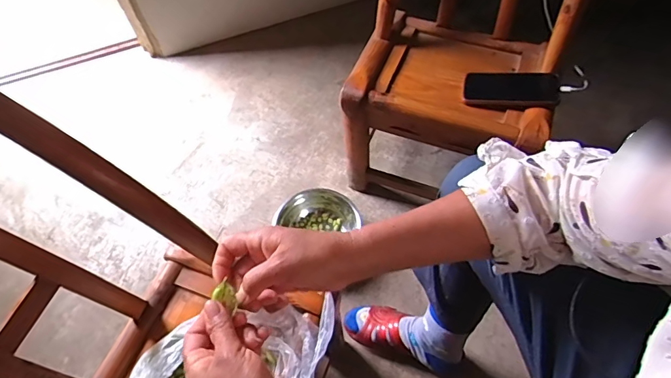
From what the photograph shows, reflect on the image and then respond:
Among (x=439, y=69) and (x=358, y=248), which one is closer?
(x=358, y=248)

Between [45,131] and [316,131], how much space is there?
2.591ft

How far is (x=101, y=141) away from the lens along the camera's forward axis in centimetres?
119.6

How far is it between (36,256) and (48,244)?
70.0 centimetres

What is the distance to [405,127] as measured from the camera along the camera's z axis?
2.807ft

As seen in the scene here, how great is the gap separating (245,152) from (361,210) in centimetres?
36.4

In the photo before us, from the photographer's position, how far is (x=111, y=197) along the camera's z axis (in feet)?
1.695

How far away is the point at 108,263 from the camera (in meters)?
1.026

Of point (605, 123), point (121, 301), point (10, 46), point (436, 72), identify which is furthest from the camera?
point (10, 46)

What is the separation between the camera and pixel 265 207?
108.5 cm

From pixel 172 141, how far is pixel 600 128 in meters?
1.197

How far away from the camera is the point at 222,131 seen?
1.222m

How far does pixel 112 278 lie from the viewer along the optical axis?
1.005 metres

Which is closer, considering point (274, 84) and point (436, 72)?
point (436, 72)

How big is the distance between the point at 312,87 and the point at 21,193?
82.4 centimetres

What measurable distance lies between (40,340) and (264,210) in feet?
1.793

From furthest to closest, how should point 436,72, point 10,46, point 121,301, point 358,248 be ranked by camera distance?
point 10,46, point 436,72, point 121,301, point 358,248

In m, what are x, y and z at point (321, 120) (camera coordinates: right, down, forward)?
(-0.039, -0.193, 1.223)

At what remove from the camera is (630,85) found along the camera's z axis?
4.186 ft

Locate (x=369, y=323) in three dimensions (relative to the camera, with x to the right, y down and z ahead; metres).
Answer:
(0.069, 0.270, 0.876)

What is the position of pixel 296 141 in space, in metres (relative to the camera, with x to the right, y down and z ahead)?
(-0.107, -0.130, 1.197)

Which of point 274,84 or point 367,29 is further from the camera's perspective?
point 367,29

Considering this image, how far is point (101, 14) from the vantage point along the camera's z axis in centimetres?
202.7
